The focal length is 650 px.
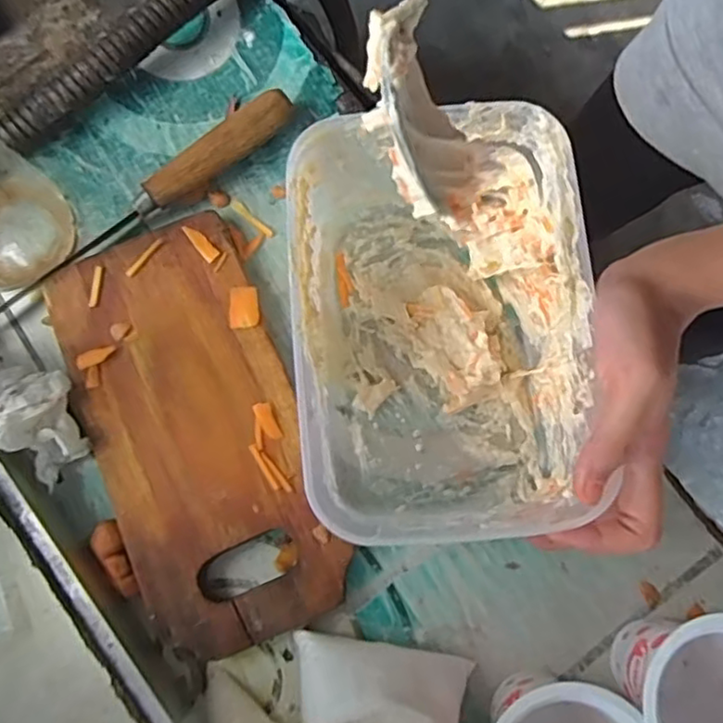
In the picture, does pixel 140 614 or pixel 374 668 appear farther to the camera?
pixel 140 614

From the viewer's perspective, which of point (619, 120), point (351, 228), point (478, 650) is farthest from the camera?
point (619, 120)

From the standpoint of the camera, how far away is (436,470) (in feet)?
1.161

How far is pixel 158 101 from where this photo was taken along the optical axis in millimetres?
412

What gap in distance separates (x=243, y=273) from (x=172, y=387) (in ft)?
0.248

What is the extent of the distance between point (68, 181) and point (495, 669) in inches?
14.75

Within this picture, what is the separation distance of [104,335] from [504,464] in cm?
23.4

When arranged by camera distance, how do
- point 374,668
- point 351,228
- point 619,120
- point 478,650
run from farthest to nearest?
point 619,120 > point 351,228 > point 478,650 > point 374,668

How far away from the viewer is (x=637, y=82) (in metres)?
0.510

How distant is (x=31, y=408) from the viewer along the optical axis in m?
0.339

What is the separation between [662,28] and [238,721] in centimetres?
53.4

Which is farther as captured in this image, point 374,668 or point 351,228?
point 351,228

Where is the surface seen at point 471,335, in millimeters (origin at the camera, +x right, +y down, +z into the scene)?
(59, -14, 350)

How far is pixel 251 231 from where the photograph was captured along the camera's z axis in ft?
1.282

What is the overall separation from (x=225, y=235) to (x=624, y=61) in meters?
0.371

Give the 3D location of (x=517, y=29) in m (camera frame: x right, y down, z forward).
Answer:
(0.301, -0.641, 1.252)

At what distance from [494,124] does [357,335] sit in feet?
0.434

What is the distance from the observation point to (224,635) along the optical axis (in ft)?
1.079

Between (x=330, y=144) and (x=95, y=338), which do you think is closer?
(x=330, y=144)

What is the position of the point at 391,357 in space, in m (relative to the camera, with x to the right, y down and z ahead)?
(0.017, -0.002, 0.367)

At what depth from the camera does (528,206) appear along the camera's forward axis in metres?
0.349

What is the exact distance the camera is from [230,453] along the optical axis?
350 mm

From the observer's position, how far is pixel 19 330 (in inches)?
15.23
